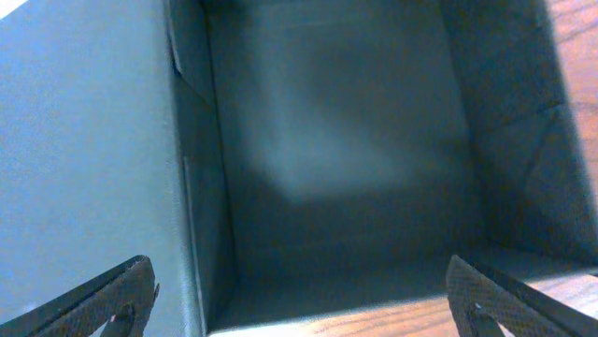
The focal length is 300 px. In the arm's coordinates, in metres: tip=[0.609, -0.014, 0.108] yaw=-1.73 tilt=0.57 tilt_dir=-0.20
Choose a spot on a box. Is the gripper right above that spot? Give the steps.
Box: pixel (297, 145)
Where the gripper would land: (291, 241)
Offset right in the picture ~ 0.003 m
Offset up in the picture ~ 0.067 m
Picture right, in the arm's axes = (cos(yaw), sin(yaw)) = (cos(-1.73), sin(-1.73)) = (-0.159, -0.987)
Picture up, in the arm's axes = (-sin(yaw), cos(yaw)) = (0.987, -0.159)
Move = offset right * picture right + offset up * picture up = 0.003 * (-0.159, -0.987) + 0.067 * (0.987, -0.159) = (0.066, -0.014) m
Goal = tip + move = (0.609, -0.014) + (0.066, -0.014) = (0.675, -0.028) m
Length of the move = sqrt(0.066**2 + (-0.014)**2) = 0.067 m
Lined up (within 0.02 m)? 0.067 >= 0.02, so no
